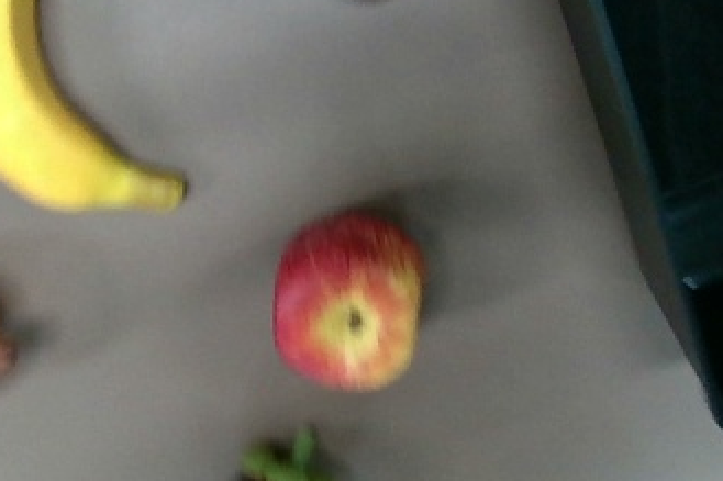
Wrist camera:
What's the distance from my viewpoint to the banana at column 18, row 126? Answer in a sentence.

I'd say 34.5 centimetres.

Check whether the width of the apple at column 350, row 275 is under 10 centimetres.

yep

Kindly provide the distance between the apple at column 350, row 275 and the banana at column 18, row 126. Tell me briefly.

Roughly 14.8 centimetres.

